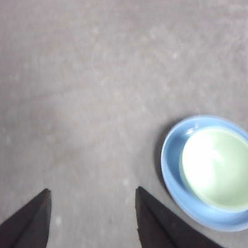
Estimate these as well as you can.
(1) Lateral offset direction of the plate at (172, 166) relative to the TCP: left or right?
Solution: Right, judging by the image.
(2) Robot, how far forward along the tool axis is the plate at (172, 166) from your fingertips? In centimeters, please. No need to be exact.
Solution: 33 centimeters along the approach axis.
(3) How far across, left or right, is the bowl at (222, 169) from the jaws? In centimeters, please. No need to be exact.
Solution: About 23 centimeters to the right, I think.
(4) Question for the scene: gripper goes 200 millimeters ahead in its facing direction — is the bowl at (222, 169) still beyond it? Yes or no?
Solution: Yes
